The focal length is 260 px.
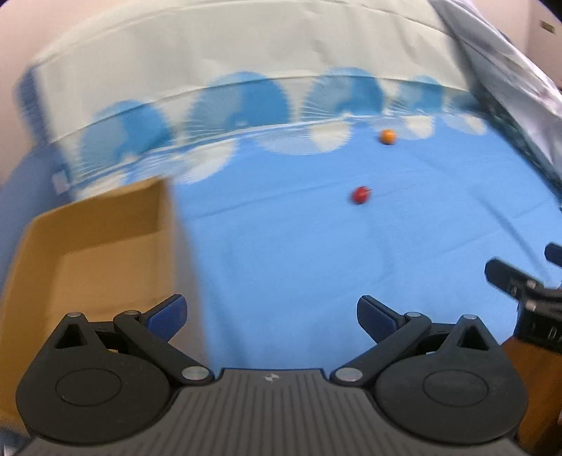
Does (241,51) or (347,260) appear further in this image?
(241,51)

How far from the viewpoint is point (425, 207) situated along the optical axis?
44.7 centimetres

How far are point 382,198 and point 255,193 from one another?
246 mm

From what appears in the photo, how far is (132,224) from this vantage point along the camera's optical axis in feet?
1.256

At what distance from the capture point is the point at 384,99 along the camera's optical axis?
65.6 centimetres

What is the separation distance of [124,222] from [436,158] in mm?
699

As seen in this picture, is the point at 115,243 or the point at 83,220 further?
the point at 115,243

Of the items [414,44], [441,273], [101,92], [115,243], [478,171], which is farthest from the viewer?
[414,44]

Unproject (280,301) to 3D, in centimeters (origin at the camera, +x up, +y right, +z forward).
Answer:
(-9.3, 0.8, 35.4)

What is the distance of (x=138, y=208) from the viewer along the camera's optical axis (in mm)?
365

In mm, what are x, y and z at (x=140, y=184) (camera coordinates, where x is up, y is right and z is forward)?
(73, -195, 342)

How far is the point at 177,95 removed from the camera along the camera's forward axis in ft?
1.699

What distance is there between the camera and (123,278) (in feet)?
1.162

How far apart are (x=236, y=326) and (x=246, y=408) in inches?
11.77

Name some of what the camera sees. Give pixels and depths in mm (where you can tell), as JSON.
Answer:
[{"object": "pale backdrop", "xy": [228, 63], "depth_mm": 510}, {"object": "open cardboard box", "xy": [94, 241], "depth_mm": 386}, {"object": "small orange fruit", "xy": [387, 136], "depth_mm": 572}, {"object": "small red fruit", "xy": [360, 195], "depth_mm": 456}, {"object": "crumpled grey-white bag", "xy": [509, 70]}, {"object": "blue cloth", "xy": [316, 253], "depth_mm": 403}]

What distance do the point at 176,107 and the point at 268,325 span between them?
517 millimetres

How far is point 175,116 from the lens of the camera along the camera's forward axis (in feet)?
1.791

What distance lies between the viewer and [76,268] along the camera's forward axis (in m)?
0.362
